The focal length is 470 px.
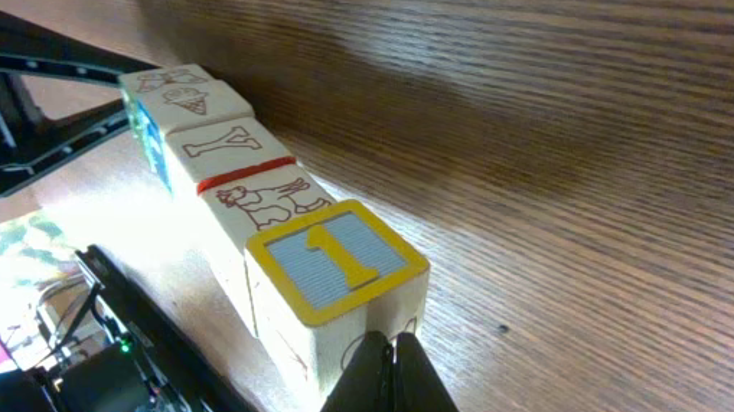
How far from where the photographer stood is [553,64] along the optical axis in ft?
0.30

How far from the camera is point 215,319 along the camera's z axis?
328mm

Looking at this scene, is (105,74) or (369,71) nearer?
(369,71)

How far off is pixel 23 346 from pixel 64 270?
1.327 ft

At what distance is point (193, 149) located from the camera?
0.468ft

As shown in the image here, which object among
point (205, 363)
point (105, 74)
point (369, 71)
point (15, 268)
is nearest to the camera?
point (369, 71)

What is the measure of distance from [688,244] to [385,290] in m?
0.06

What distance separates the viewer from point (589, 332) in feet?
0.36

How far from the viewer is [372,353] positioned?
8.2 cm

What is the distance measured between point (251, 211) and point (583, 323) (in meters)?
0.09

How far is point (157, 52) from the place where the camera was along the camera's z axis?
22.2 centimetres

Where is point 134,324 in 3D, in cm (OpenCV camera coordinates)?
(-21.6, 11.0, 44.8)

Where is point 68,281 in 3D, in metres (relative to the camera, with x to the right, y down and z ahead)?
(-1.377, 0.347, 2.224)

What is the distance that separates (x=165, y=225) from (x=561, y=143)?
28.9 centimetres

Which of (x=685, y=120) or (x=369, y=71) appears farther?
(x=369, y=71)

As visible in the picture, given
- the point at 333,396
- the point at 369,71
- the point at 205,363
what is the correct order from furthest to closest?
1. the point at 205,363
2. the point at 369,71
3. the point at 333,396

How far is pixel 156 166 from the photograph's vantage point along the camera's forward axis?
17.3 centimetres

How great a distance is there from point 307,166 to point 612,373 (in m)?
0.11

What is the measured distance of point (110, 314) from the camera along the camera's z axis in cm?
48.1

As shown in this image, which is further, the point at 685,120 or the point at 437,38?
the point at 437,38

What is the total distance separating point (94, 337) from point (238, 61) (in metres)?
0.46

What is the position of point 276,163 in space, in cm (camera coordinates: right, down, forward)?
(-2.6, -1.3, 13.7)

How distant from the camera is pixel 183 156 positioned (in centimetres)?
13.9
